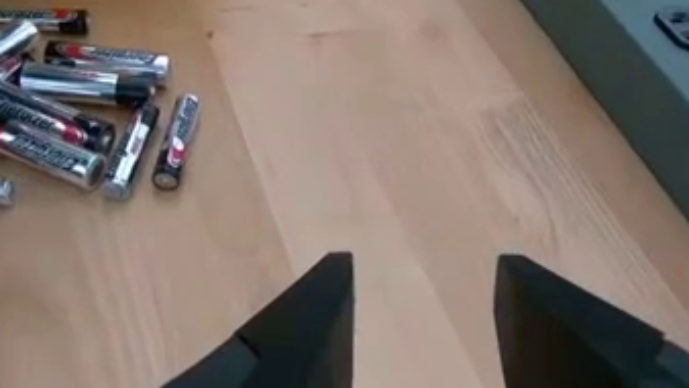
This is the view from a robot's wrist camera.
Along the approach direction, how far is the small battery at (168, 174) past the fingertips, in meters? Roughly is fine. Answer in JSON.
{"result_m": 0.13}
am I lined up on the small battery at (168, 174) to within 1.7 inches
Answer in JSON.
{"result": false}
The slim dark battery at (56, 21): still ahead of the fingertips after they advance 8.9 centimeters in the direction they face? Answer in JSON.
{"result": true}
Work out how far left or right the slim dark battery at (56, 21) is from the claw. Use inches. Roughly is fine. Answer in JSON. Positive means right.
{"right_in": -6}
